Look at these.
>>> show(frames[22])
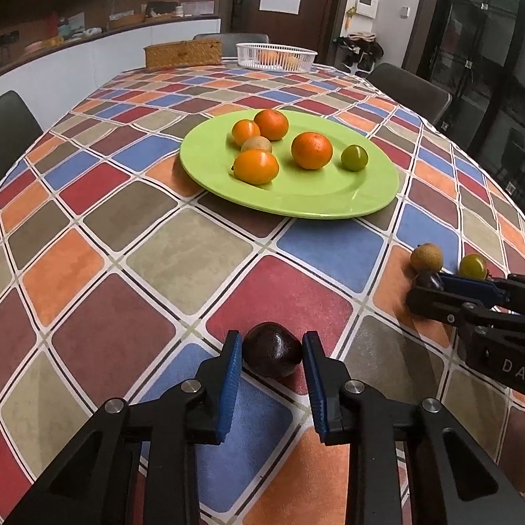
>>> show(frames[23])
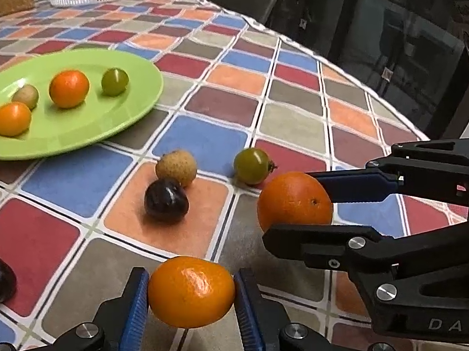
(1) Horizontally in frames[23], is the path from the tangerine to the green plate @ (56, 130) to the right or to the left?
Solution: left
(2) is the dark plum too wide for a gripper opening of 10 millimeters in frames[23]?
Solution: yes
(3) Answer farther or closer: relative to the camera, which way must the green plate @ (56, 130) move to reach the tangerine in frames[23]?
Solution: closer
